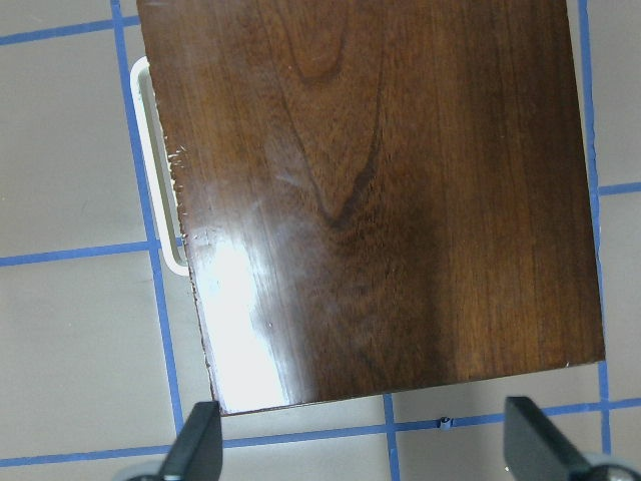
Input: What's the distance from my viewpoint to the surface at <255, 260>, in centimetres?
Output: Depth: 29.8 cm.
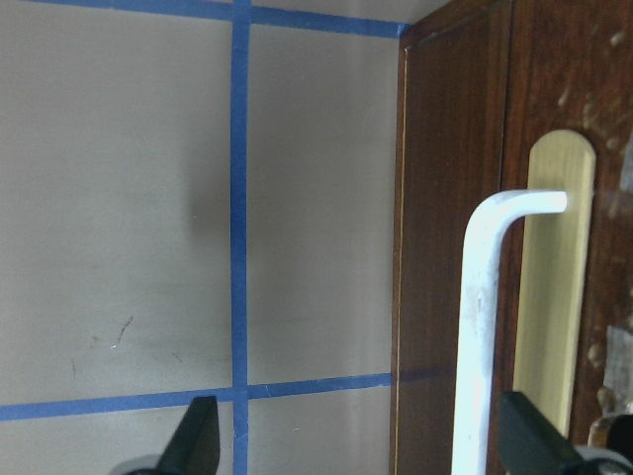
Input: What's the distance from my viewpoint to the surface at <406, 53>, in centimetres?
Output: Depth: 29.1 cm.
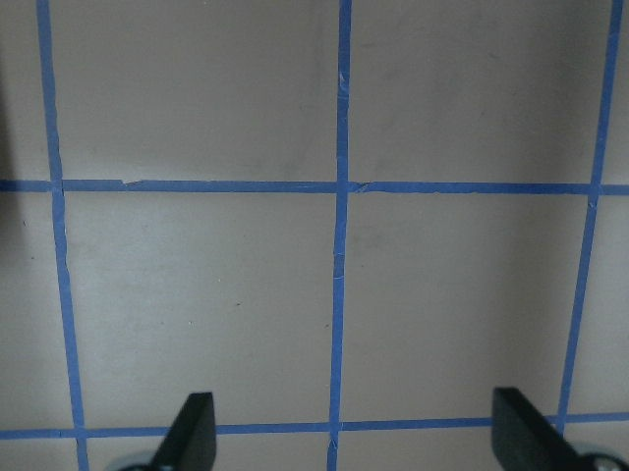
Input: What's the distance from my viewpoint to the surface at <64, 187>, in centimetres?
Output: Depth: 39.3 cm.
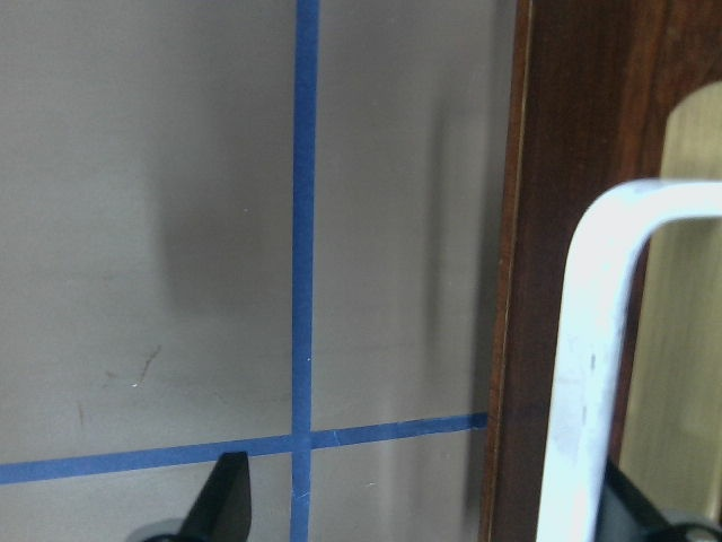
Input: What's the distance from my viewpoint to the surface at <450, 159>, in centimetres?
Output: Depth: 26.4 cm.
